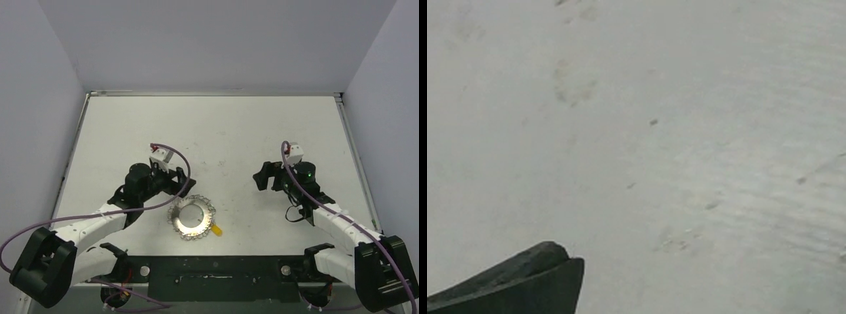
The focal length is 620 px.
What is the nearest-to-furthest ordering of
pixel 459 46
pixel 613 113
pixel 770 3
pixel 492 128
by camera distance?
pixel 770 3, pixel 613 113, pixel 492 128, pixel 459 46

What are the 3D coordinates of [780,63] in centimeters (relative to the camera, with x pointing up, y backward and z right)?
(3.7, -24.1, 5.7)

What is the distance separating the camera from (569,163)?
0.275 meters

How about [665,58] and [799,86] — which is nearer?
[799,86]

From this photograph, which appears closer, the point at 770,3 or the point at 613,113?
the point at 770,3

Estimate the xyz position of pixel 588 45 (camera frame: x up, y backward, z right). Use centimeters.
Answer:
(5.0, -28.7, -2.0)

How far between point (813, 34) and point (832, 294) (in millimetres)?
101

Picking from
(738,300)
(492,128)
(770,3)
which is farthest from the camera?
(492,128)

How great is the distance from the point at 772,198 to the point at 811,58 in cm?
5.7

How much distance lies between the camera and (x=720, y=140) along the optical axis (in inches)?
9.62

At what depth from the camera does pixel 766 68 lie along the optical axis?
243 mm

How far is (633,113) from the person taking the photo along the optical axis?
0.266 metres

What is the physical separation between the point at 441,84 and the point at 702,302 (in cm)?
17.0

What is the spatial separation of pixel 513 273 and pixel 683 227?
0.123 m

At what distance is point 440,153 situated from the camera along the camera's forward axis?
309 millimetres

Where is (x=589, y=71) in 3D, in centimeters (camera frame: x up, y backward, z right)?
(3.7, -28.3, -1.9)

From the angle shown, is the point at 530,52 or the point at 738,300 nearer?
the point at 738,300

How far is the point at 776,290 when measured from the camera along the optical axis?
218 mm

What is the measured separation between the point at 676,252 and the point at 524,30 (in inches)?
5.21

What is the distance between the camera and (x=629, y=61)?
27.4cm

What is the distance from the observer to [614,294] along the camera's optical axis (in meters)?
0.248

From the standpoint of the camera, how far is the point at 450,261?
290mm

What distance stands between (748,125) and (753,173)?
20 mm
